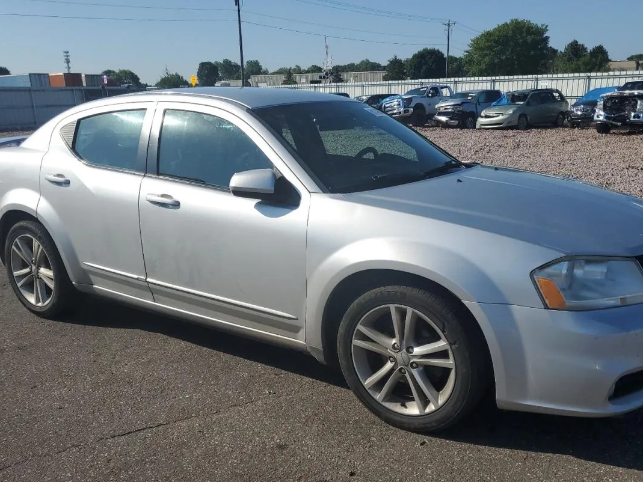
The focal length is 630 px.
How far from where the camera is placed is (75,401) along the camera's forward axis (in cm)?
357

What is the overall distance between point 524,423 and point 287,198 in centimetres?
169

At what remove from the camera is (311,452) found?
2970 millimetres

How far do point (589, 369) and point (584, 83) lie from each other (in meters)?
32.9

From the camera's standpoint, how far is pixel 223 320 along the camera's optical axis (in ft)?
12.3

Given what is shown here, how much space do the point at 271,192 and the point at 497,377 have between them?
4.76 ft

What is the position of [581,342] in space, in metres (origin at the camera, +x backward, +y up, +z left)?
(-2.62, -0.43, -1.10)

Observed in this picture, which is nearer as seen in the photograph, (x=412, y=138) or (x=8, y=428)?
(x=8, y=428)

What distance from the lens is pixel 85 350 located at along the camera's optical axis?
168 inches

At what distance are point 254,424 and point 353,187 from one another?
136cm

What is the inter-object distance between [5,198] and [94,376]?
1.76 metres

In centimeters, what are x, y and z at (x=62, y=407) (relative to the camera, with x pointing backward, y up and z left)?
(-351, -93, 144)

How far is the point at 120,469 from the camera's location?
113 inches

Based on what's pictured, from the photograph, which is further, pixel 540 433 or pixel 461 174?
pixel 461 174

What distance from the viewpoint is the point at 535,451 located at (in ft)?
9.53

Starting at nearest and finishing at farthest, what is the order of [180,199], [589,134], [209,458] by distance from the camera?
[209,458] < [180,199] < [589,134]

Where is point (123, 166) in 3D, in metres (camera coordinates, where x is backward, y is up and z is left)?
(-4.13, 0.48, 1.29)

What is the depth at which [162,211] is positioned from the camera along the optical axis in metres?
3.81

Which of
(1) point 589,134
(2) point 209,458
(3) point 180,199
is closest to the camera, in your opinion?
(2) point 209,458

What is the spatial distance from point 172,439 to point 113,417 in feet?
1.44

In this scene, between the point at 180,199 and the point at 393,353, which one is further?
the point at 180,199

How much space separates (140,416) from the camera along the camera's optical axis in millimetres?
3373

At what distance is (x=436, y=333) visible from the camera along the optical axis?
297 centimetres
